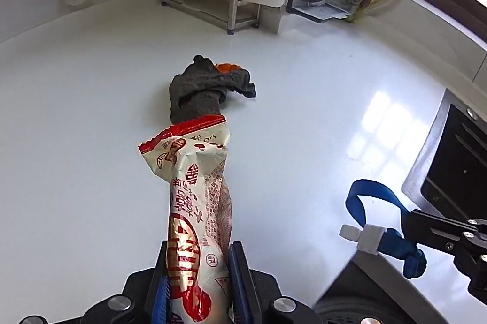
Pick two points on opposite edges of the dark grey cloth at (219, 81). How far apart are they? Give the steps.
True size ~ 9.0 cm
Edges: (169, 93), (249, 75)
Size in pixels = sqrt((249 - 169)**2 + (93 - 75)**2) = 82 px
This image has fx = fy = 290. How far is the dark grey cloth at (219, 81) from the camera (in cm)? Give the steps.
Depth = focal length * true size / size in pixels = 290 * 9.0 / 82 = 31.8 cm
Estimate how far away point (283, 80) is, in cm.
38.1
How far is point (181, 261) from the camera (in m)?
0.10
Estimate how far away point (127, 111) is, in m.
0.32
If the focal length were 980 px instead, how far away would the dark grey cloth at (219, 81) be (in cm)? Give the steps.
Depth = focal length * true size / size in pixels = 980 * 9.0 / 82 = 107.6 cm
